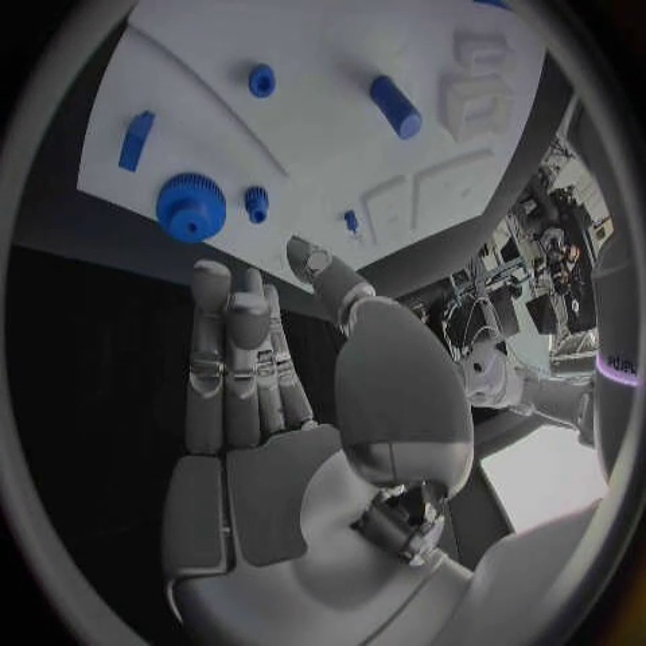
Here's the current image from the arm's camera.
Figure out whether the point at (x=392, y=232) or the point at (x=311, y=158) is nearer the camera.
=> the point at (x=311, y=158)
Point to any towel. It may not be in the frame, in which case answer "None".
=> None
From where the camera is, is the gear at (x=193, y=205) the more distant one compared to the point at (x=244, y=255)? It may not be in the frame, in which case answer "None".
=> no
